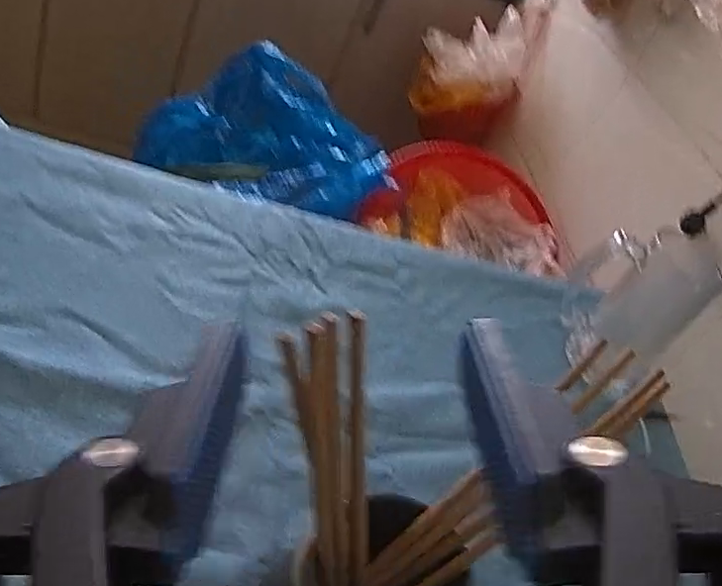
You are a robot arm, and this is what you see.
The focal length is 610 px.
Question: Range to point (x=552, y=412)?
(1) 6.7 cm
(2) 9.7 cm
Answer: 2

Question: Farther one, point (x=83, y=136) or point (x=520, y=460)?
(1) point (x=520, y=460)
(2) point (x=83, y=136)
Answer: 2

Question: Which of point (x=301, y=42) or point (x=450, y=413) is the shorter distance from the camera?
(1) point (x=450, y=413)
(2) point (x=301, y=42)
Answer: 1

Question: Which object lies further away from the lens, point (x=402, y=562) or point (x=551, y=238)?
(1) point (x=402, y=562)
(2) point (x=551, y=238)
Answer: 2

